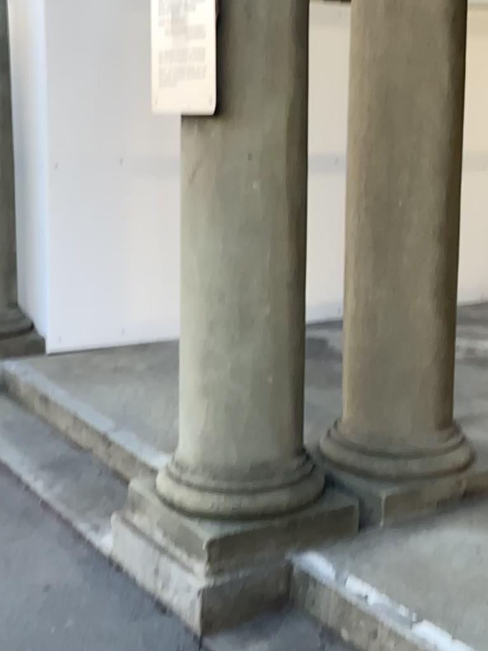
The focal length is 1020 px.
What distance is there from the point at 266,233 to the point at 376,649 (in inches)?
49.5

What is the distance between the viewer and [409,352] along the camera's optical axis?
3622mm

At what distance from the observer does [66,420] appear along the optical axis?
4.71m

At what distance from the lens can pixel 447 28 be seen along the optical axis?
134 inches

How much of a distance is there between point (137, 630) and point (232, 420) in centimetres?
68

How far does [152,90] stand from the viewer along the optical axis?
3.26 meters

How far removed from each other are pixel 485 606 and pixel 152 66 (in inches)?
75.4

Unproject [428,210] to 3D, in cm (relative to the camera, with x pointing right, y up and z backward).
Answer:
(64, 40, -351)

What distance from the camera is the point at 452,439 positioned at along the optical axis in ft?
12.2

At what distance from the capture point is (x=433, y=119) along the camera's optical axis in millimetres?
3443

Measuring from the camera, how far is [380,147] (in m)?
3.50

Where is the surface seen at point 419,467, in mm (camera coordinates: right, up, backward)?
(605, -490, -3541)

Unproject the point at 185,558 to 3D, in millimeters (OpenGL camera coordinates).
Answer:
(-180, -720, -3245)

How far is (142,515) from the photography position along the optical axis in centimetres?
352

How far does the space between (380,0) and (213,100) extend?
2.48 ft

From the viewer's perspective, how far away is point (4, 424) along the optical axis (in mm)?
5005
